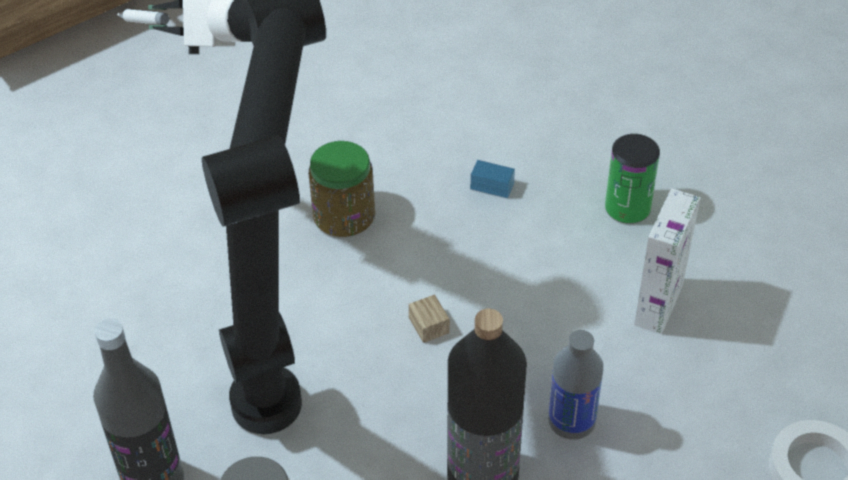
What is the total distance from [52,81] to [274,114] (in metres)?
0.954

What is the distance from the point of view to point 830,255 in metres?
1.944

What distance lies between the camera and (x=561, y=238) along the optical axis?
1.970 metres

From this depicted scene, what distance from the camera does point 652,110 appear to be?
2140 millimetres

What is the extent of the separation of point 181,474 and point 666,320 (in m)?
0.661

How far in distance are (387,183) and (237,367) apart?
485mm

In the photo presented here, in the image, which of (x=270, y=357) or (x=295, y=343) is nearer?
(x=270, y=357)

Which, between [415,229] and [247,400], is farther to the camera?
[415,229]

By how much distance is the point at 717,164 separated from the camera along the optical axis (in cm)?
206.3

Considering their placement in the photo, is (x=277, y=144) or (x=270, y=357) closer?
(x=277, y=144)

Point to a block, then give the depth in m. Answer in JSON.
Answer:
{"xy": [429, 318], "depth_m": 1.839}

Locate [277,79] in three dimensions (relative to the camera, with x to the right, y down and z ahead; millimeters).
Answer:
(-148, -162, 1410)

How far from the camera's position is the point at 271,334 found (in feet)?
5.283

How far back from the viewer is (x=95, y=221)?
2.003 metres

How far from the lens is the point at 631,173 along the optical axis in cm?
190.7

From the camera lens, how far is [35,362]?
183.8 centimetres

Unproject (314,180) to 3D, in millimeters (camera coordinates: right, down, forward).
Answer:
(-150, -82, 1916)

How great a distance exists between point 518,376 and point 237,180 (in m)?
0.419
